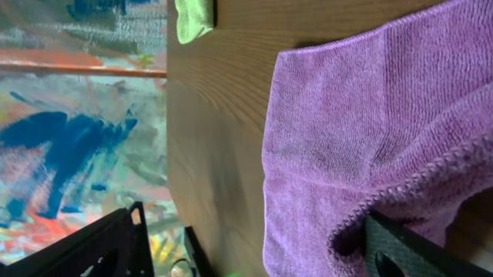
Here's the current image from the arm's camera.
required lateral move for the green cloth at pixel (x=201, y=24)	left
gripper tip distance to the mauve cloth at pixel (x=379, y=133)	0.138 m
up-down alignment to the green cloth at pixel (x=201, y=24), tool frame	0.071 m up
forward distance from the gripper tips along the gripper's pointing direction to the green cloth at pixel (x=201, y=24)	0.421 m
